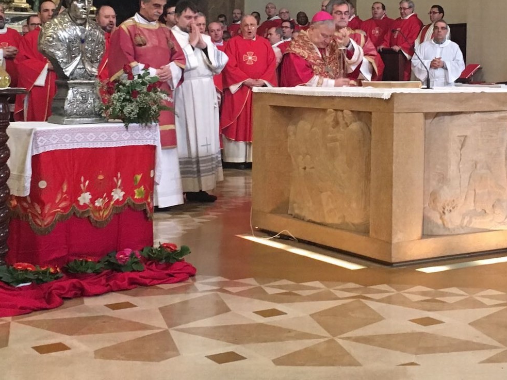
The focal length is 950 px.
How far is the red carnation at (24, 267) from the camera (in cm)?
482.4
